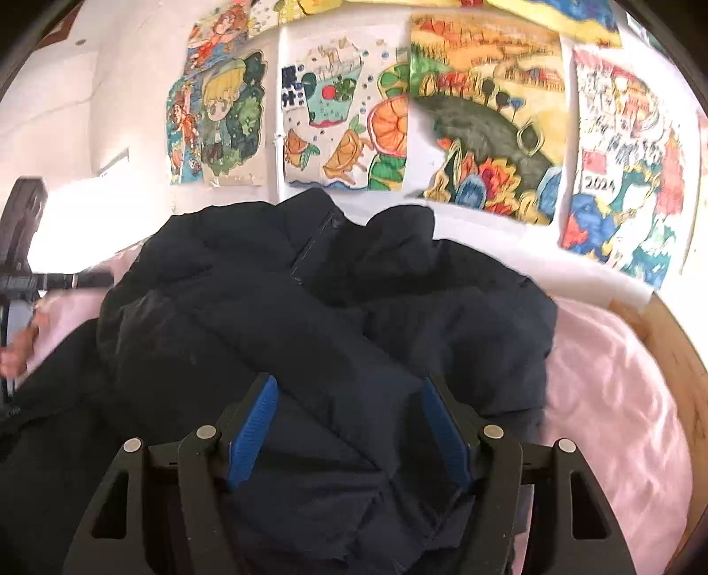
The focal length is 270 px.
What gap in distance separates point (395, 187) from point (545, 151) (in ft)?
0.853

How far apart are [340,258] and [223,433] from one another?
0.264 m

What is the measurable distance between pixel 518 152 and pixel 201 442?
1.512 ft

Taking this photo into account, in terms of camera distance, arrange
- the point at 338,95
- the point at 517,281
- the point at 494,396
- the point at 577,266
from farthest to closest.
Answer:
the point at 338,95
the point at 577,266
the point at 517,281
the point at 494,396

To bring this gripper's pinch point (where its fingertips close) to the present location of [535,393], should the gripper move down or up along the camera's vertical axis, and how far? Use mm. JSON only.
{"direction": "down", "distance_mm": 29}

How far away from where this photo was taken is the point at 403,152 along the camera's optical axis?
1.291ft

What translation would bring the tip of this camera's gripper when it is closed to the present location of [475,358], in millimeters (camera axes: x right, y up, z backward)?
(97, -4, -68)

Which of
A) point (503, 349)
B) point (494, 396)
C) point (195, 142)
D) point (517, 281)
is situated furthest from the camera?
point (195, 142)

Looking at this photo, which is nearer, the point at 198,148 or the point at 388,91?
the point at 388,91

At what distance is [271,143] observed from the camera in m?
0.487

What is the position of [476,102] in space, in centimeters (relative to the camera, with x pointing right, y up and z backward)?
(18.6, 30.2, -29.2)

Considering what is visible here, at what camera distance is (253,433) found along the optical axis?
3.13 inches

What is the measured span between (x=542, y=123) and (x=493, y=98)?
81 mm

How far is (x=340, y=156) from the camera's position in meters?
0.439

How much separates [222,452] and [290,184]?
0.550 m

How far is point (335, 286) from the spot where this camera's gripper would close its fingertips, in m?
0.173

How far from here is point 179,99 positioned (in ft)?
1.719

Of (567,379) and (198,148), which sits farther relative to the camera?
(198,148)

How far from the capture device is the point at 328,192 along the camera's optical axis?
493 mm

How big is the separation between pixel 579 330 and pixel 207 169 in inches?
32.98

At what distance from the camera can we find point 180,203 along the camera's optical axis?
73.4 cm

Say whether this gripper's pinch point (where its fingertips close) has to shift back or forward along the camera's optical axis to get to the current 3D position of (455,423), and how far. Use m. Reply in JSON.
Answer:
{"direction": "back", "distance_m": 0.055}

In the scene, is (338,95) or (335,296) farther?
(338,95)

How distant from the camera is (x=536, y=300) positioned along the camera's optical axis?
221 mm

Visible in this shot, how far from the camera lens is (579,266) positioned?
1.087ft

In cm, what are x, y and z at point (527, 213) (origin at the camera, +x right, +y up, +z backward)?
(27.3, 14.3, -34.5)

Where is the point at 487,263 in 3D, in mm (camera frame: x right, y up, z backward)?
(139, 44, -253)
